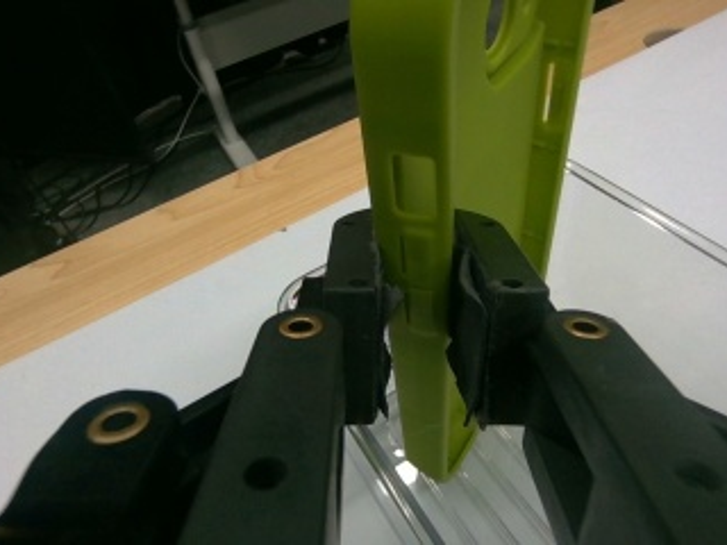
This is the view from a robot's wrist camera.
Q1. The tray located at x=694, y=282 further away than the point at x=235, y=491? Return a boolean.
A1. True

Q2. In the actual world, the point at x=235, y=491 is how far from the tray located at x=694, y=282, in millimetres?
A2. Between the point at x=235, y=491 and the tray located at x=694, y=282, the distance is 211 millimetres.

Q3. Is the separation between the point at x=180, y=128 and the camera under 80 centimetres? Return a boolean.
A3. False

